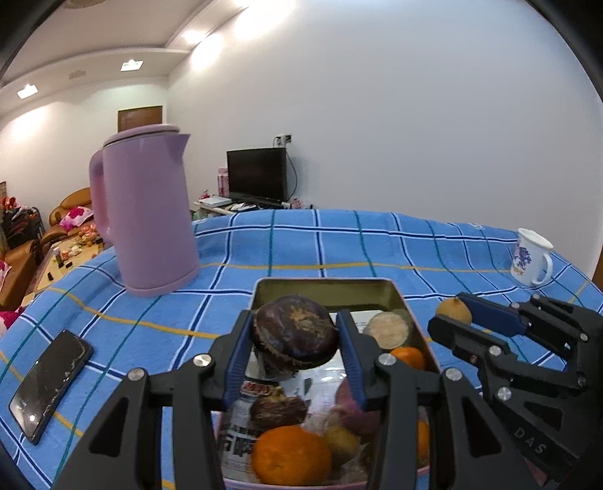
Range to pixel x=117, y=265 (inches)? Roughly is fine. Depth: 12 in.
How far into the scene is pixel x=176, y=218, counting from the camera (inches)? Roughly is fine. 11 in.
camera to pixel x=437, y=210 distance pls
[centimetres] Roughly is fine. I'd estimate 116 cm.
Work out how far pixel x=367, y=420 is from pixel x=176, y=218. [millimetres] Around 306 mm, point to point.
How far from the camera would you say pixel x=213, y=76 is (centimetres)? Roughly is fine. The camera is 203 cm from pixel x=213, y=76.
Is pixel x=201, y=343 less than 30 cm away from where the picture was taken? yes
